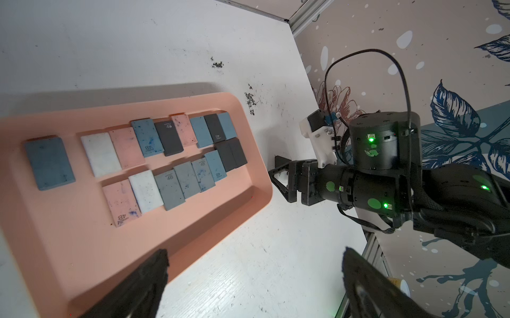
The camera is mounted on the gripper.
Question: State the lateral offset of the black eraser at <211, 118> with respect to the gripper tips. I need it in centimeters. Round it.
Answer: left 7

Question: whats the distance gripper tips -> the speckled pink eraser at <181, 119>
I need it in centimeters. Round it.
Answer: 22

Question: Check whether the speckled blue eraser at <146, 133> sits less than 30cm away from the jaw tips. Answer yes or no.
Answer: Yes.

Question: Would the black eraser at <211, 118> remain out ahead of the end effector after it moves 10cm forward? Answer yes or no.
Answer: Yes.

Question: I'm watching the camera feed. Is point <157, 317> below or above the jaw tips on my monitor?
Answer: Below.

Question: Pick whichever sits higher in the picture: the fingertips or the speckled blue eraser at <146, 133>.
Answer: The speckled blue eraser at <146, 133>.

